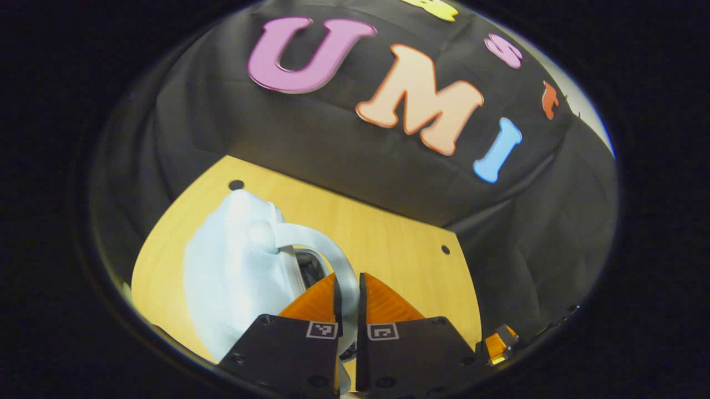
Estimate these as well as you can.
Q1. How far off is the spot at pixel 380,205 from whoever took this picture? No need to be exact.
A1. 69 cm.

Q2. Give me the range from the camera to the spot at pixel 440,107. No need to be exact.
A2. 39 cm.

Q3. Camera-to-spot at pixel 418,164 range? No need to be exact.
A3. 54 cm.

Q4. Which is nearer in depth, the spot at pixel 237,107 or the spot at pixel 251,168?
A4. The spot at pixel 237,107.

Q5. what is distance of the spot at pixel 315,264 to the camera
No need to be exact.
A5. 36 cm.

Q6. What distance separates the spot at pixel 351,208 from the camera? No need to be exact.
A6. 64 cm.

